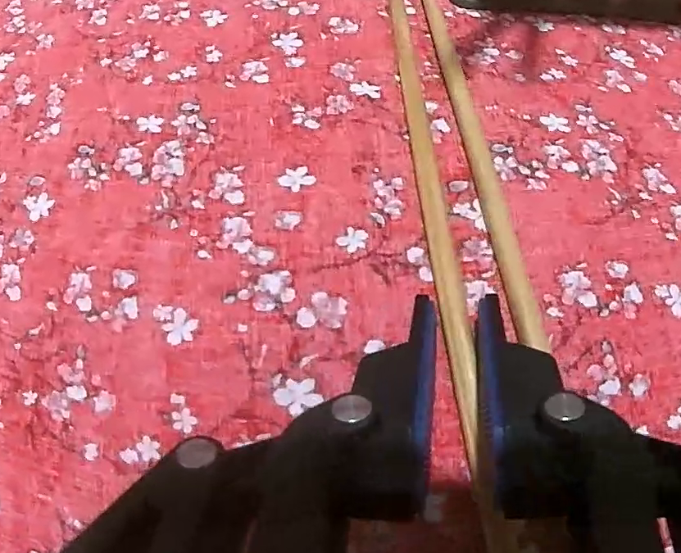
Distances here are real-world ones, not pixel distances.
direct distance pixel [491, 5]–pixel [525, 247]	5 inches
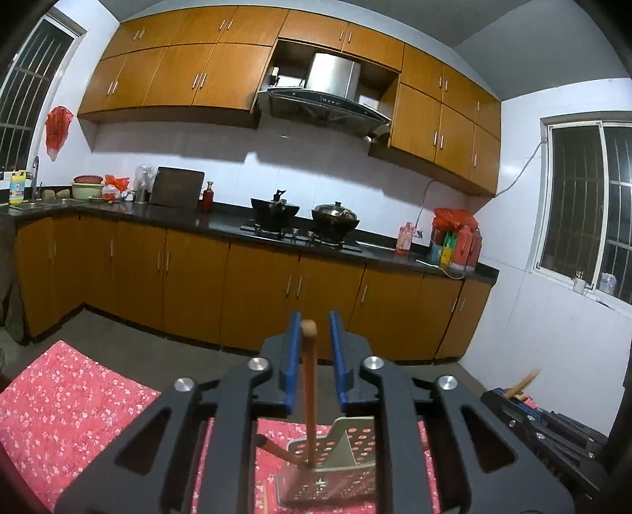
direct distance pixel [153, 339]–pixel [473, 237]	97 inches
